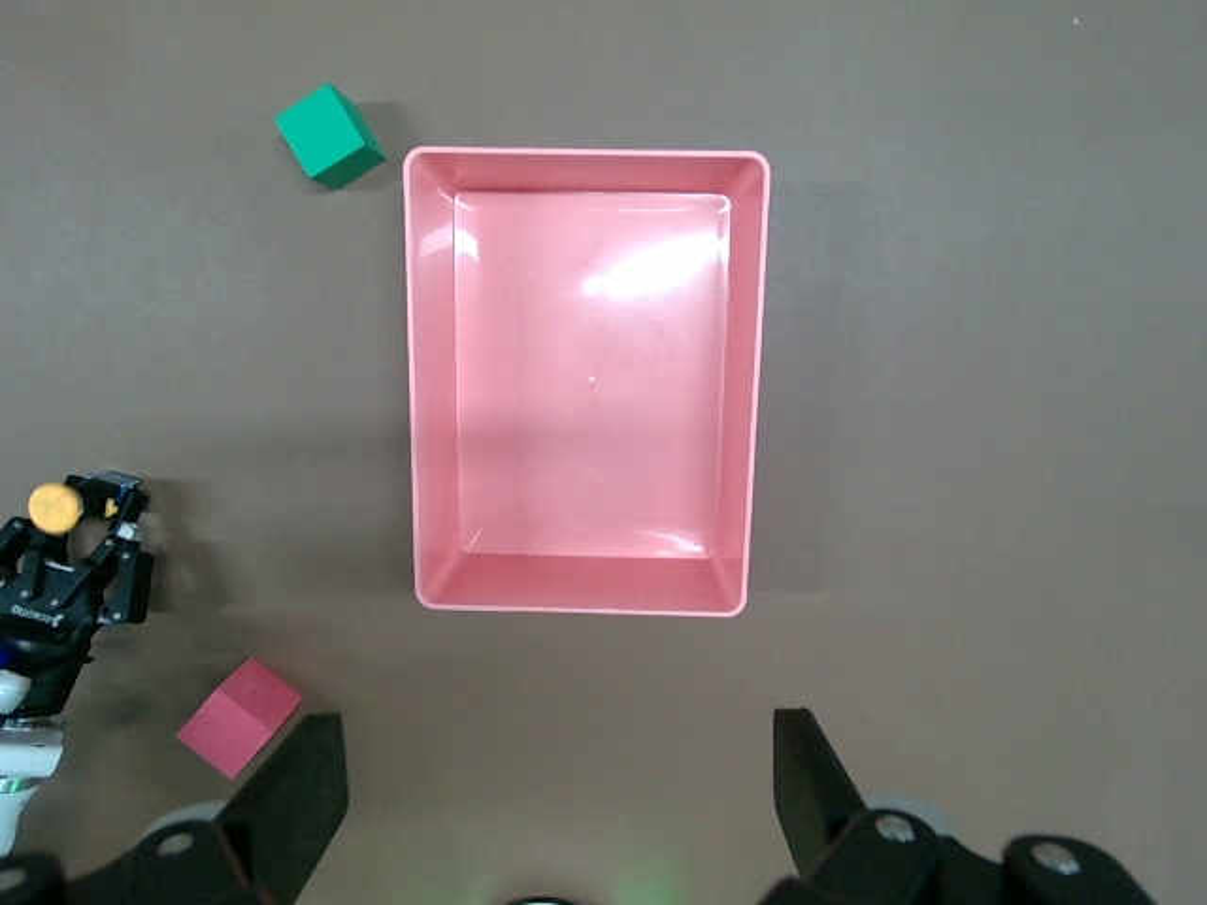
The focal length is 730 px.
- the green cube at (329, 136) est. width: 5.8 centimetres
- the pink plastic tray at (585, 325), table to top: 8.3 centimetres
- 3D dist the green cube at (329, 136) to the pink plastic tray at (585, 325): 23.1 centimetres
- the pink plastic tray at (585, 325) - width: 24.5 centimetres
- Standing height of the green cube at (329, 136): 5.0 centimetres
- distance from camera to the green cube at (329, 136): 52.0 centimetres
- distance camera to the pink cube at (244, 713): 59.9 centimetres
